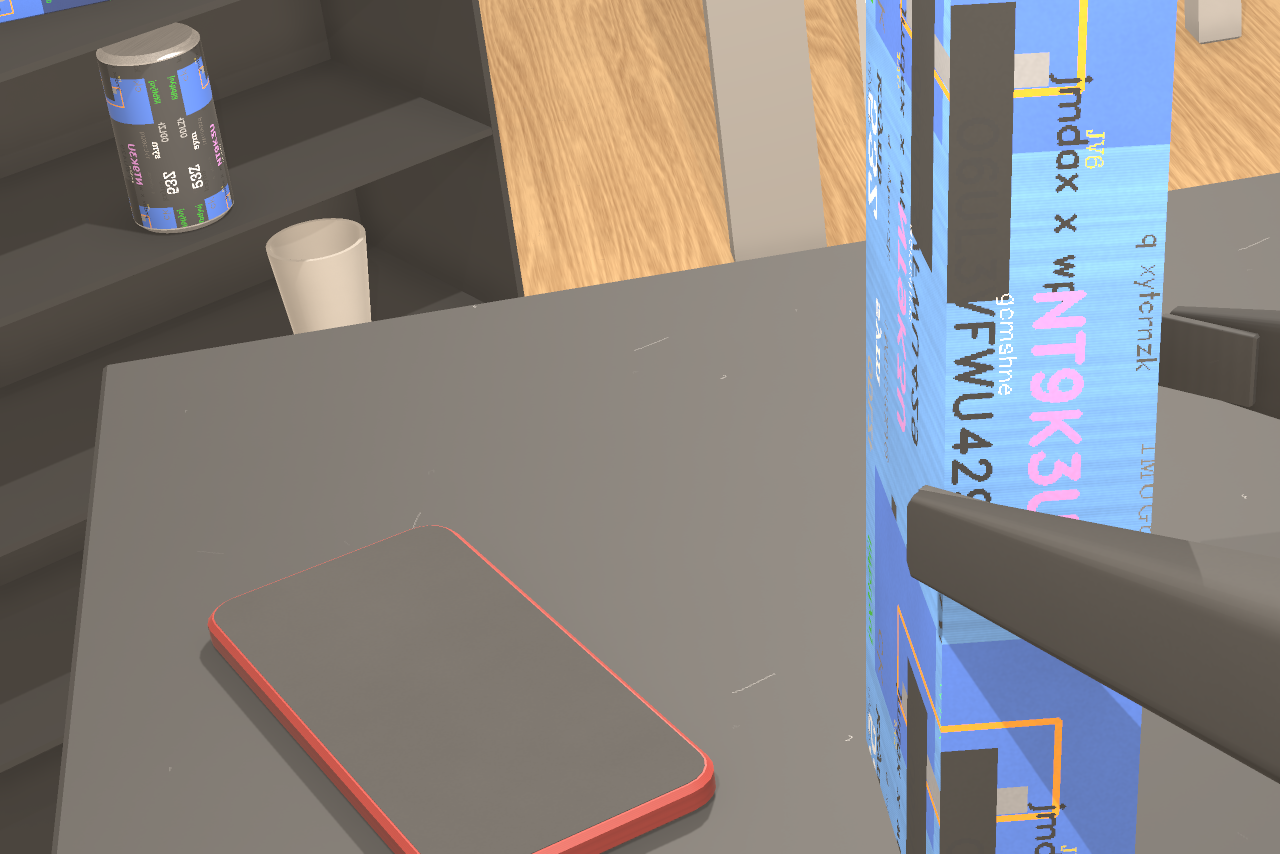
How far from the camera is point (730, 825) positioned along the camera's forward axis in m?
0.63

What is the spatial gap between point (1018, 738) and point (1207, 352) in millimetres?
87

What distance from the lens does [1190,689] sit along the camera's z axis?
401 millimetres

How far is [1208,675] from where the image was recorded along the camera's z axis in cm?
39.8

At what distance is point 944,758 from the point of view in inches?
18.20

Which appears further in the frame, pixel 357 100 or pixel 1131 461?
pixel 357 100

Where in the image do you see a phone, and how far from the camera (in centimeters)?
(457,705), 67.3 centimeters

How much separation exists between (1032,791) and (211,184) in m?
1.32

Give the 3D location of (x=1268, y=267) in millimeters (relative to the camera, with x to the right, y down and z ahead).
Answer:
(199, -50, 848)

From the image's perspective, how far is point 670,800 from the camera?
2.066ft

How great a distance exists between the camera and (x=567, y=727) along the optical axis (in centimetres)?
65.9

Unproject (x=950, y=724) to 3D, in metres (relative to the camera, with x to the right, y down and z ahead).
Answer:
(0.053, 0.051, 0.459)

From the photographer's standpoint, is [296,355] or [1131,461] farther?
[296,355]

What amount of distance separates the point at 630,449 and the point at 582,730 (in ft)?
0.50

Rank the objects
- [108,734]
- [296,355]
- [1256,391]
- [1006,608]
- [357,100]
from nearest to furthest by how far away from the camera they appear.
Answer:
[1006,608] → [1256,391] → [108,734] → [296,355] → [357,100]

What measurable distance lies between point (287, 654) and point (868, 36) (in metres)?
0.28

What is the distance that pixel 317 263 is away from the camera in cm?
180.0

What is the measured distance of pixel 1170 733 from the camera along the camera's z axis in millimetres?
641
